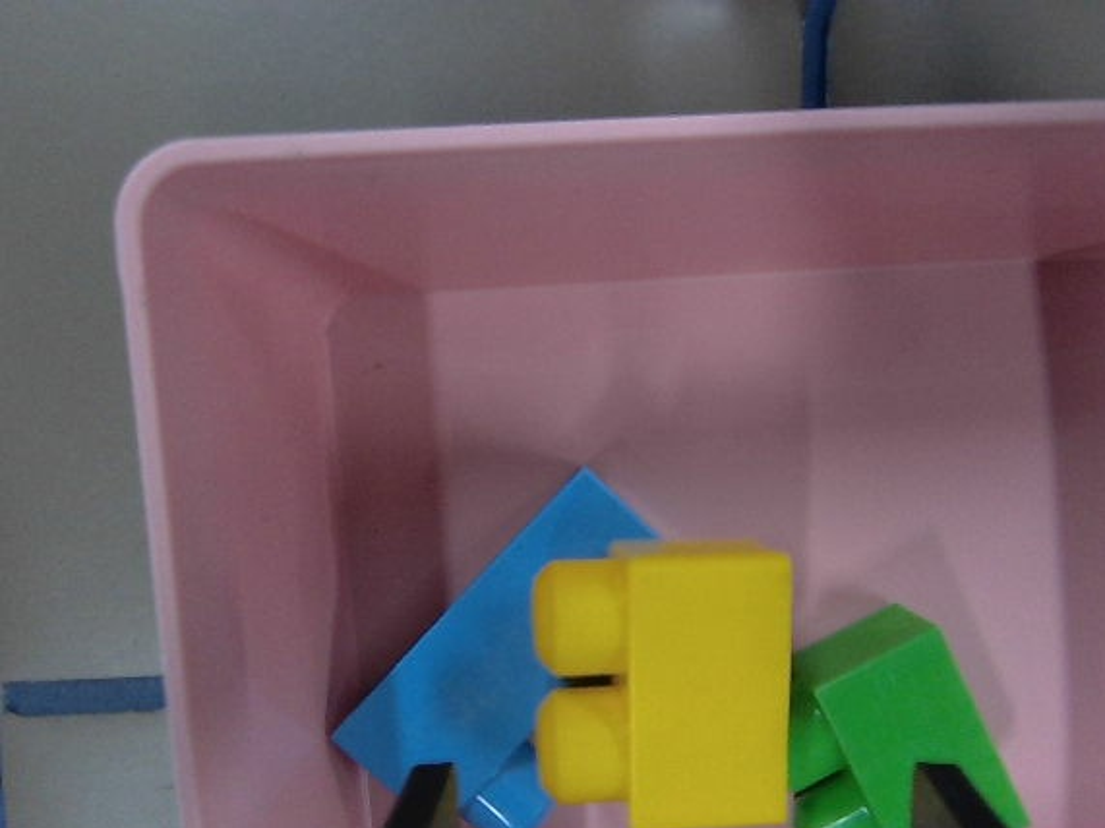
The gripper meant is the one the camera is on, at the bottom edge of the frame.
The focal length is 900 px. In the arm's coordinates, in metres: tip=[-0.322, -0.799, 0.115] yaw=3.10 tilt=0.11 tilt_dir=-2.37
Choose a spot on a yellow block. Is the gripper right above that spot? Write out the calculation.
Yellow block: at (682, 739)
Spot straight below the gripper: (678, 750)
Offset right in the image ≈ 0.001 m
Offset up in the image ≈ 0.002 m
Image right, in the arm's axes = (cos(yaw), sin(yaw)) = (cos(3.10), sin(3.10)) = (-0.999, 0.042)
Image up, in the arm's axes = (-sin(yaw), cos(yaw)) = (-0.042, -0.999)
Move = offset right × image right + offset up × image up = 0.001 × (-0.999, 0.042) + 0.002 × (-0.042, -0.999) = (-0.001, -0.002) m
Goal = tip + move = (-0.322, -0.799) + (-0.001, -0.002) = (-0.323, -0.801) m
Distance to move = √((-0.001)² + (-0.002)²) = 0.002 m
Lined up (within 0.02 m)? 0.002 < 0.02, so yes
